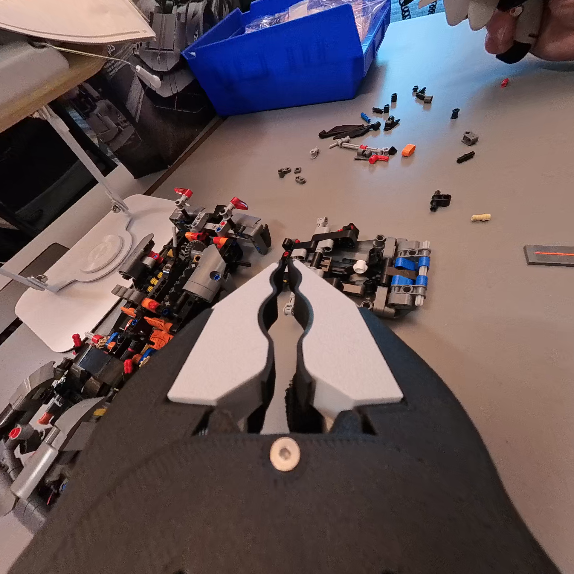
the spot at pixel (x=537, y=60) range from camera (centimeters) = 29.8
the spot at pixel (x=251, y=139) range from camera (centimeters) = 39.2
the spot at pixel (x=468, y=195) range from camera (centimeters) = 22.2
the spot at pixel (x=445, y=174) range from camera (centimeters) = 24.2
